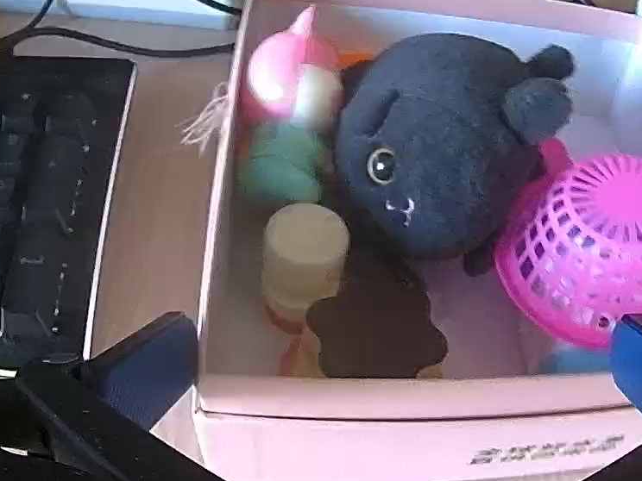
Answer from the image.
Q1. Imagine wiping the image blank with a sideways stroke beginning at the left border. Does the black plush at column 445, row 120 vanish ahead of the centre point?
A1. no

Q2. Panning which way, left or right, would bring the black plush through the centre of the view before it exits?
A2. right

